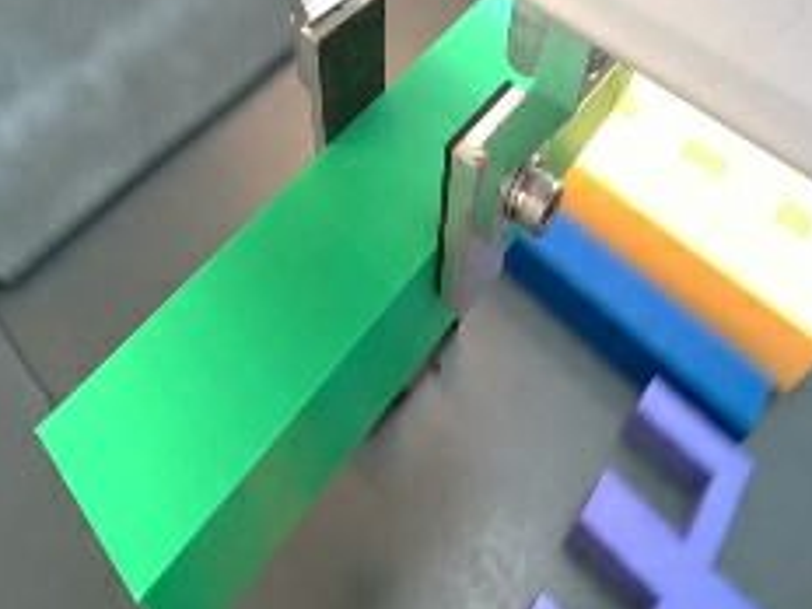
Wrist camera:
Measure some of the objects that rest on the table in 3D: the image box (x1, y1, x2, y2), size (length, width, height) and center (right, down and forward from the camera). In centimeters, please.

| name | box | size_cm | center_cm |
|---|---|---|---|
| blue block | [508, 217, 774, 438] | [17.3, 4.1, 3.7] | [15.6, 1.8, 39.4] |

